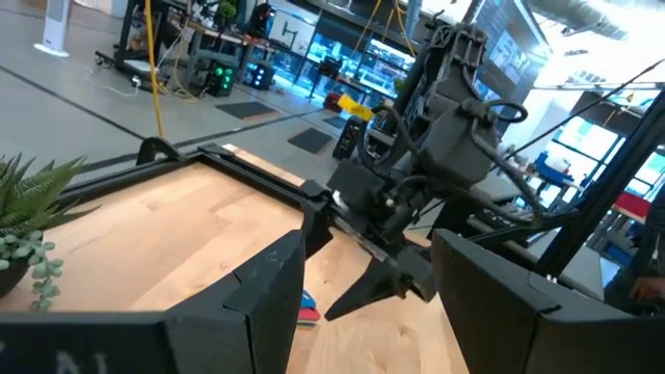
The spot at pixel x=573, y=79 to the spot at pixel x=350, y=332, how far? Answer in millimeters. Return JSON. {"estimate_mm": 5508}
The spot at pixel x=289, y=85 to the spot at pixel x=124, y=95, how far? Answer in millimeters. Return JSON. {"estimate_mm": 2642}
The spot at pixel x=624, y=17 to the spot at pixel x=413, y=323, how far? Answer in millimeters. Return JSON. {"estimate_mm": 5160}
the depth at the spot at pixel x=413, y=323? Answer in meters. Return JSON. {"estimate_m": 0.513}
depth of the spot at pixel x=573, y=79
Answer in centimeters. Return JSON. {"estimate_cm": 455.8}
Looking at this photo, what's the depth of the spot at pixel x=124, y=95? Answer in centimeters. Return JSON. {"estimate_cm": 331.8}
